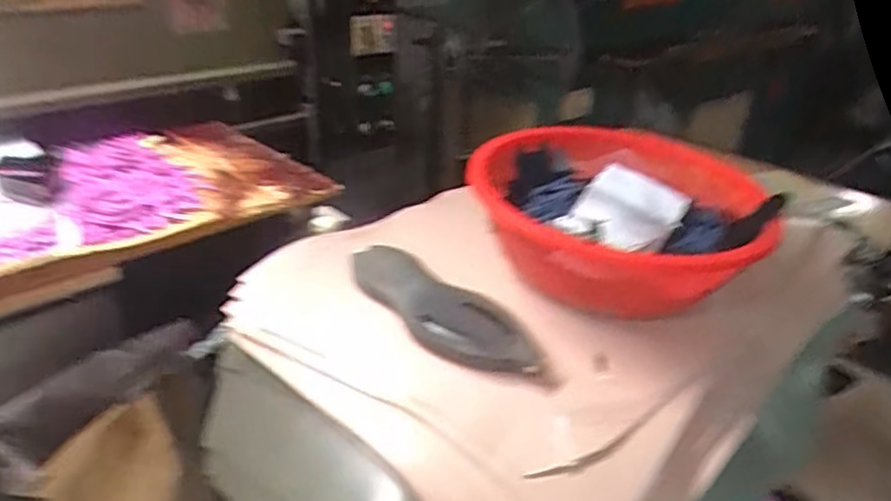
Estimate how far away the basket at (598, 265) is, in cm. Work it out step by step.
Endpoints: (464, 177), (782, 234)
Actual size ~ 44.1 cm
Size in the image = sqrt((782 - 464)**2 + (234 - 177)**2) = 323 px
Focal length ~ 640 px
Distance = focal length * actual size / size in the image = 640 * 44.1 / 323 = 87.4 cm
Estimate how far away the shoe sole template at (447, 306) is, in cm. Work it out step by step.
Endpoints: (351, 261), (546, 371)
Actual size ~ 28.5 cm
Size in the image = sqrt((546 - 351)**2 + (371 - 261)**2) = 224 px
Distance = focal length * actual size / size in the image = 640 * 28.5 / 224 = 81.4 cm
